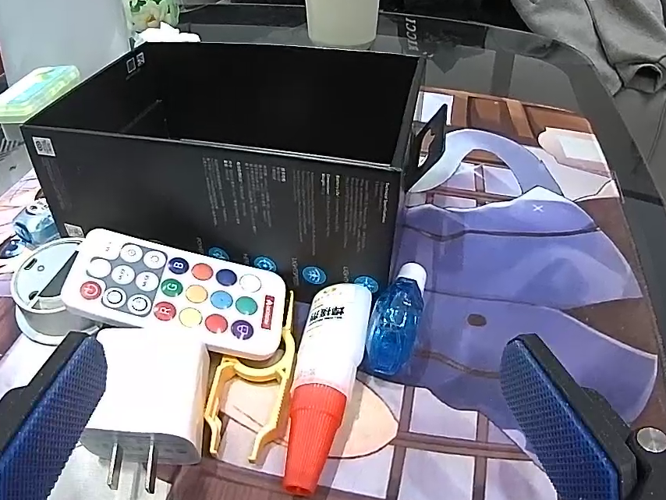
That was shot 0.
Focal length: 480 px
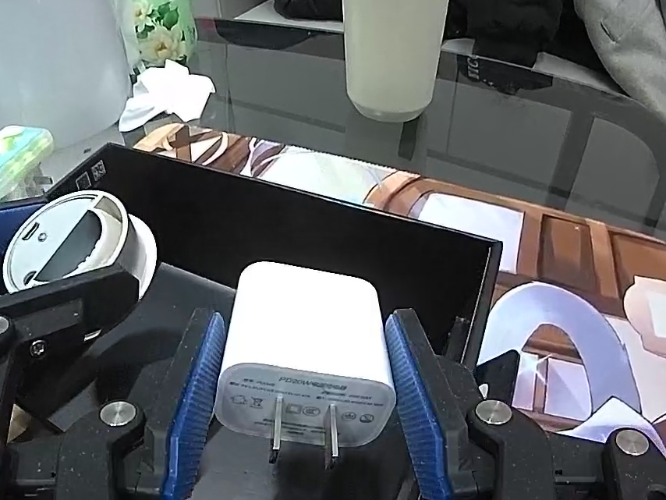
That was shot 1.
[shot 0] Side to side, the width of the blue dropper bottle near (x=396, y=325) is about 0.018m.
